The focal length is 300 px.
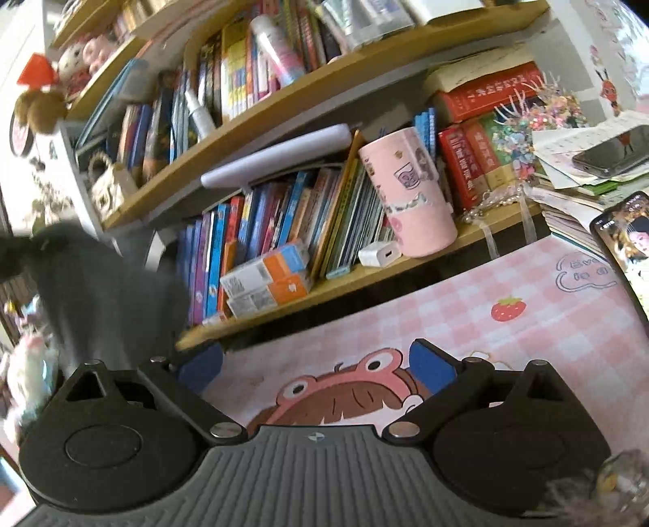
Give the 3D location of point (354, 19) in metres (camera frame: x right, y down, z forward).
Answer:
(0.049, -0.314, 0.279)

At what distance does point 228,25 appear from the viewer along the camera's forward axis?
377mm

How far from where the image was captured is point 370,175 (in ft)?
1.19

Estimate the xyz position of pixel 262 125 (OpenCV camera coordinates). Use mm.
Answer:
(-79, -220, 421)

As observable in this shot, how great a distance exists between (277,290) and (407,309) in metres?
0.20

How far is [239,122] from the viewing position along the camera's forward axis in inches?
14.64

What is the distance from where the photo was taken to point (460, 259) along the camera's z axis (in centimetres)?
38.3

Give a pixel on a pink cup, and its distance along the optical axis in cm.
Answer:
(410, 195), 33.9 cm

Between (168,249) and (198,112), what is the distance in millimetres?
253

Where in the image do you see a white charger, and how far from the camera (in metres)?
(379, 256), 0.394 metres

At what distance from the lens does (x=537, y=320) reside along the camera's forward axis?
0.668ft

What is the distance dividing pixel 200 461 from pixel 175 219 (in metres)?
0.62

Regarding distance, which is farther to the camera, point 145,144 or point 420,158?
point 145,144

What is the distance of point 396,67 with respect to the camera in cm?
37.7

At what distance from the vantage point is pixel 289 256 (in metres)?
0.44

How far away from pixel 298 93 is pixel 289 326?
1.191 feet

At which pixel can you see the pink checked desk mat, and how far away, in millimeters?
[467, 316], 270 millimeters

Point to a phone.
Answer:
(627, 243)

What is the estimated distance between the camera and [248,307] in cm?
47.7

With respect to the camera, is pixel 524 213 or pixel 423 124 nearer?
pixel 524 213

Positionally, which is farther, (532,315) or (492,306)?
(492,306)
